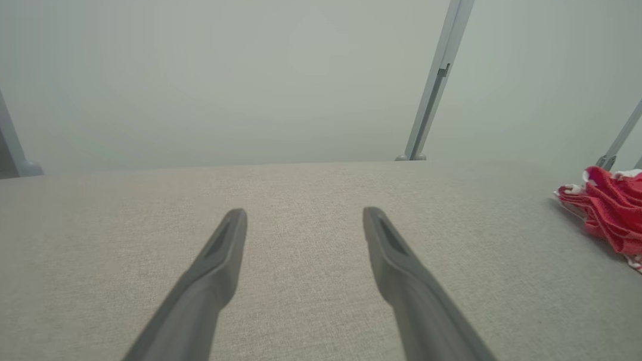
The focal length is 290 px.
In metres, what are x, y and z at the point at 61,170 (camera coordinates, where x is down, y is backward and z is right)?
(-0.024, -0.642, -0.602)

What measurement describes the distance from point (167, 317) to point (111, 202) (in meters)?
0.33

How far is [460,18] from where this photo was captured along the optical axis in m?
0.74

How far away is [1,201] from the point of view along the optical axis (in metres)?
0.30

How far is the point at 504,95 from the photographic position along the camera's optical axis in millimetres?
909

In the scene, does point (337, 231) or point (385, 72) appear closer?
point (337, 231)

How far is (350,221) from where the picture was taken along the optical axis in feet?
1.09

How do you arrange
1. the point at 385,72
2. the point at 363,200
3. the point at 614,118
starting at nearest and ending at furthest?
the point at 363,200 < the point at 385,72 < the point at 614,118

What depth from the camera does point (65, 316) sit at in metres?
0.19

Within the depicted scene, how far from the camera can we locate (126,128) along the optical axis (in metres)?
0.64

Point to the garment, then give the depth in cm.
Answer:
(638,217), 33.9 cm

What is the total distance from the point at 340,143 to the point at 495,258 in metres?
0.56

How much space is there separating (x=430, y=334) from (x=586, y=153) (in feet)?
5.05

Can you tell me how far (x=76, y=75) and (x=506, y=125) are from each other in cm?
118.0

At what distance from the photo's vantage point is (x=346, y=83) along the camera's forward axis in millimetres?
742

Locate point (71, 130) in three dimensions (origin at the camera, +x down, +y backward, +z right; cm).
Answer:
(-11.1, -60.9, -54.4)

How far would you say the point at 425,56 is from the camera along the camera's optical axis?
30.42 inches

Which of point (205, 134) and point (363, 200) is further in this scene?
point (205, 134)
